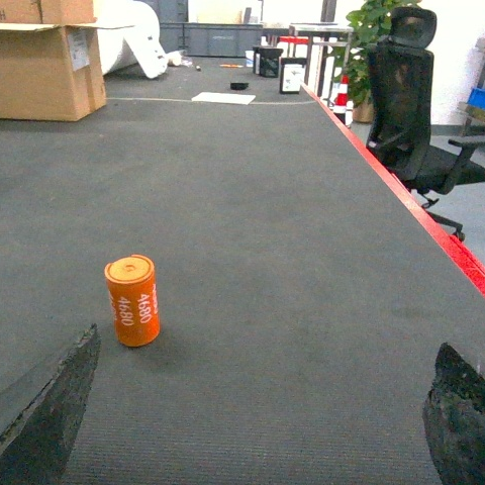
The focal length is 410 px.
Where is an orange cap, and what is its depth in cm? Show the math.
Location: (133, 300)
Endpoints: (126, 256), (143, 345)
Size in pixels = √((143 - 126)² + (345 - 256)²) = 91 px
True size ≈ 8.9 cm
Distance from the camera = focal length × true size / size in pixels = 410 × 8.9 / 91 = 40.1 cm
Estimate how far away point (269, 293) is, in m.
0.482
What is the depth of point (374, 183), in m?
0.805
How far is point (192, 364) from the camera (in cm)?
38.4
